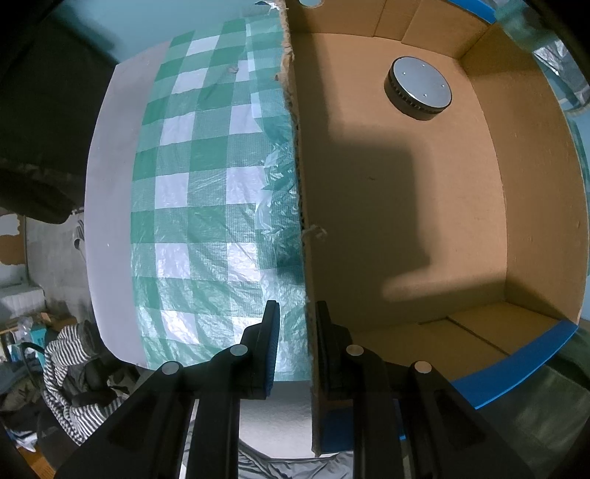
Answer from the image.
<question>Please compare point <329, 406> and point <389, 210> and say which is nearer to the camera. Reply in plain English.</question>
<answer>It's point <329, 406>.</answer>
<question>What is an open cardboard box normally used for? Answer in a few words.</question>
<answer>Storing or shipping things</answer>
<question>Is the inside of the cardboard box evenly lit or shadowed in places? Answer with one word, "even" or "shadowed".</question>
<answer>shadowed</answer>
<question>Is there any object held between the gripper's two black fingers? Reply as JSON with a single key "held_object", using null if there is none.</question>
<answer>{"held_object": "cardboard box wall"}</answer>
<question>Looking at this photo, what's the depth of point <427, 179>? Reply in plain English.</question>
<answer>Around 16.3 cm.</answer>
